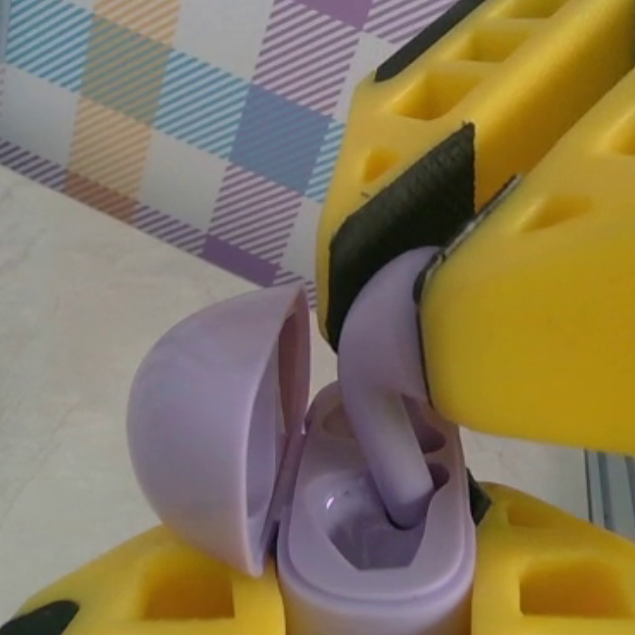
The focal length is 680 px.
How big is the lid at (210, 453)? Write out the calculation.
True size ≈ 2.8 cm
Opposite edges: (198, 548), (232, 298)
Size in pixels = √((232 - 198)² + (548 - 298)²) = 252 px
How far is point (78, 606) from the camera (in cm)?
6.2
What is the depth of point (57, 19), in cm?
68.5
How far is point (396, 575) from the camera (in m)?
0.061
